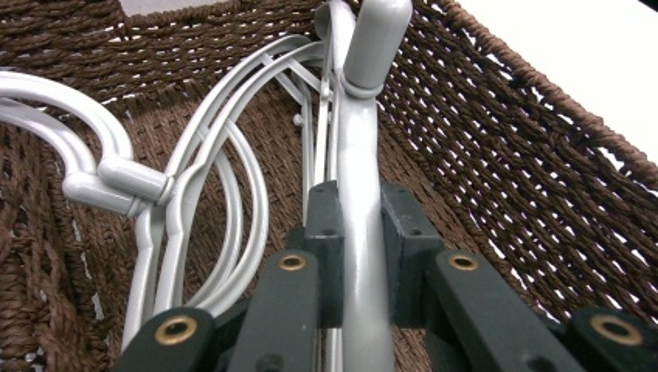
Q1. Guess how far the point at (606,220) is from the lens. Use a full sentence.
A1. The camera sees the point at (606,220) at a depth of 172 millimeters.

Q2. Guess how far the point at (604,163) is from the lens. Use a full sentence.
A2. The camera sees the point at (604,163) at a depth of 164 millimeters.

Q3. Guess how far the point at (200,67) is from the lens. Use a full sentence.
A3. The camera sees the point at (200,67) at a depth of 275 millimeters.

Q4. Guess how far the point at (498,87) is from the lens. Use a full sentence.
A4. The camera sees the point at (498,87) at a depth of 195 millimeters.

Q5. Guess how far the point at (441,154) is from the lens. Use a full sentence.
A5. The camera sees the point at (441,154) at a depth of 256 millimeters.

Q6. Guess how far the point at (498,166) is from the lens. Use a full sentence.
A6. The camera sees the point at (498,166) at a depth of 215 millimeters.

